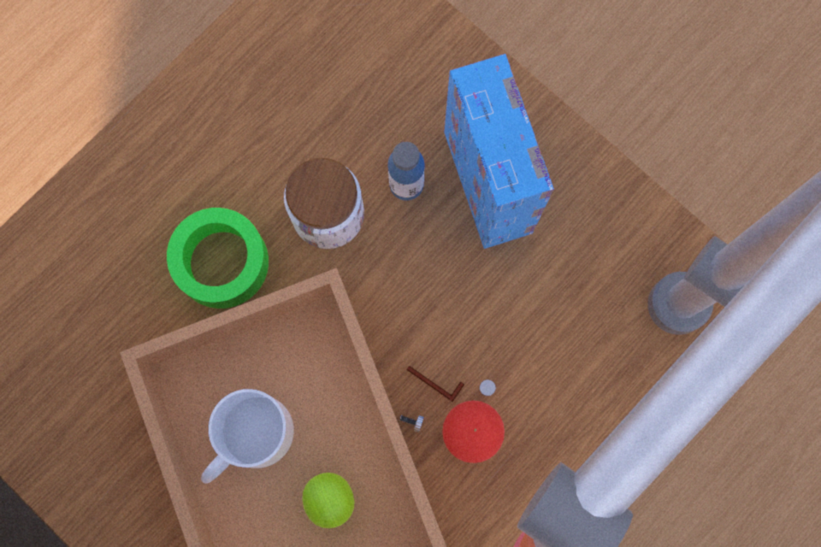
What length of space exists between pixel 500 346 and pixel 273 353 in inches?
10.64

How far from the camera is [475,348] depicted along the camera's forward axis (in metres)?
1.28

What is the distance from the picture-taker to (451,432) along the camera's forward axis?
47.57 inches

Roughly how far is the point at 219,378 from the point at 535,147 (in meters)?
0.47

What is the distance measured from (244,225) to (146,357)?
0.619 ft

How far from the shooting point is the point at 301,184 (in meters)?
1.21

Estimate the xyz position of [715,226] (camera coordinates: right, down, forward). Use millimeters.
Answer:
(645, -99, 2284)

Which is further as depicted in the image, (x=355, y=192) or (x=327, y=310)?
(x=327, y=310)

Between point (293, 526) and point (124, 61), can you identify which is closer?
point (293, 526)

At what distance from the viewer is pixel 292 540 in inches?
48.74

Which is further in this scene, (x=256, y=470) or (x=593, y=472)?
(x=256, y=470)

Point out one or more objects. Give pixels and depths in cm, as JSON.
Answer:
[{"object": "box", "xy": [495, 151], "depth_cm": 111.5}, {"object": "coin", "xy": [487, 387], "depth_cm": 127.2}]

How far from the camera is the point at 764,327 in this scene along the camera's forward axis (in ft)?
2.23

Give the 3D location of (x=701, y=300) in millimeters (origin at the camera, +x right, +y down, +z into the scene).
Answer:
(309, 29, 1144)

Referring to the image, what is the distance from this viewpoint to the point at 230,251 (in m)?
1.31

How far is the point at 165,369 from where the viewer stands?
1.28 meters

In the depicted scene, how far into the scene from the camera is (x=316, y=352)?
127.9cm

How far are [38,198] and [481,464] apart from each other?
62.6cm
